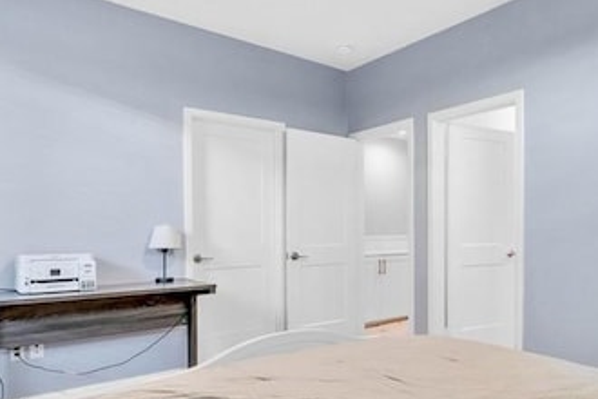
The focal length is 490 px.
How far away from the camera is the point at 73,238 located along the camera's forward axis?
361 centimetres

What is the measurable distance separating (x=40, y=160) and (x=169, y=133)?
839mm

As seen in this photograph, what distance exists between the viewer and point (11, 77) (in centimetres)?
353

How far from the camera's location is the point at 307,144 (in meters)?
4.50

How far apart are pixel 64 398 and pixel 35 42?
7.57 feet

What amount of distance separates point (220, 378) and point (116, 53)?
9.58 ft

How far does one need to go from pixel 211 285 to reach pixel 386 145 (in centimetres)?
355

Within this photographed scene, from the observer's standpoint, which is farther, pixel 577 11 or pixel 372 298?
pixel 372 298

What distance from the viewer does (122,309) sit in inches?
133

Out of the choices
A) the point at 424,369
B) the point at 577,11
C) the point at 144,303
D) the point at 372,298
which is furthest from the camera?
the point at 372,298

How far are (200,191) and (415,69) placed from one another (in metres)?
2.03

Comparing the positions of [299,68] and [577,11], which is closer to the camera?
[577,11]

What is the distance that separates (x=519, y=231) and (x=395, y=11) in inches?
71.4

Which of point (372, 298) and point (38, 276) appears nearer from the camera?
point (38, 276)

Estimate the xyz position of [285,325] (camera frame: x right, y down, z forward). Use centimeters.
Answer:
(-9, 110, 429)

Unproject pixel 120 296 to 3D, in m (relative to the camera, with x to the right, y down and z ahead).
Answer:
(-1.06, 0.62, 3.28)

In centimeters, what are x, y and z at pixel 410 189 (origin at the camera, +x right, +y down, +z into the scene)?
(97, -8, 411)

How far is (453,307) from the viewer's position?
384 centimetres

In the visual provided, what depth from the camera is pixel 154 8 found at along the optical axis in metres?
3.88

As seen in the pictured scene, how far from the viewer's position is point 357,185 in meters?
4.77

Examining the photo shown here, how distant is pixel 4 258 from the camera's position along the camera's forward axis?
3.42 metres

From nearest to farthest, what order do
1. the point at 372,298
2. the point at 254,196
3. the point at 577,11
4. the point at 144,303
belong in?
the point at 577,11
the point at 144,303
the point at 254,196
the point at 372,298

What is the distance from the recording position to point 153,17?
399 cm
